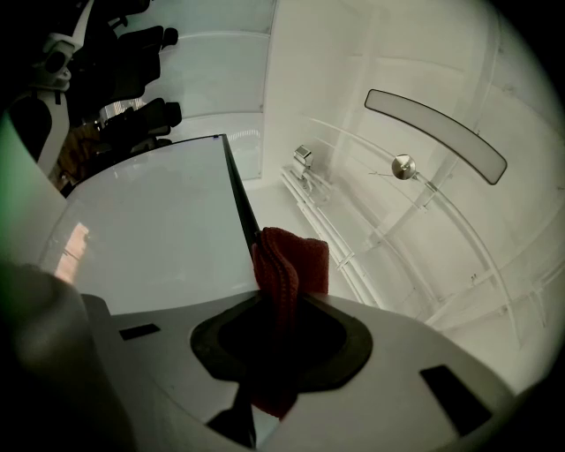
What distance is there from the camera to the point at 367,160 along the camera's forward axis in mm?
1850

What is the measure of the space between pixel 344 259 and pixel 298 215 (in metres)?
1.214

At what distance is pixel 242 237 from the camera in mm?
160

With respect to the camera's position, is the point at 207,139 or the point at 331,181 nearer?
the point at 207,139

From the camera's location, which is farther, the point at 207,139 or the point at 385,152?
the point at 385,152

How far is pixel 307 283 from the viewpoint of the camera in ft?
0.343

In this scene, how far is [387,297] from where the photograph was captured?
1.516 metres

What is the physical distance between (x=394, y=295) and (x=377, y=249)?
0.787 meters

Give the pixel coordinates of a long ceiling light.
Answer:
(437, 132)

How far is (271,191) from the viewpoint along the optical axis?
281.2cm

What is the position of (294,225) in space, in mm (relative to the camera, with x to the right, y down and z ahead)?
(177, 33, 2319)

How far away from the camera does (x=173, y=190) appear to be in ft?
0.710

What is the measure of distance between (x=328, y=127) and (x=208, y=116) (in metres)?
2.186

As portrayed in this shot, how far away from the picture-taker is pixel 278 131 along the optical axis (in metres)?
2.064

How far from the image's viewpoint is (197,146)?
39.8 centimetres

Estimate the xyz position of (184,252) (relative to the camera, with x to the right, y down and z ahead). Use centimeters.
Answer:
(-12.2, 3.6, 14.0)

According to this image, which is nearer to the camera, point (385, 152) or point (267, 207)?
point (385, 152)

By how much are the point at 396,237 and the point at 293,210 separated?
1.810m

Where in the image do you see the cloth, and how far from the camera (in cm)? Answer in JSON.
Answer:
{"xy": [289, 265], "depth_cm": 9.8}
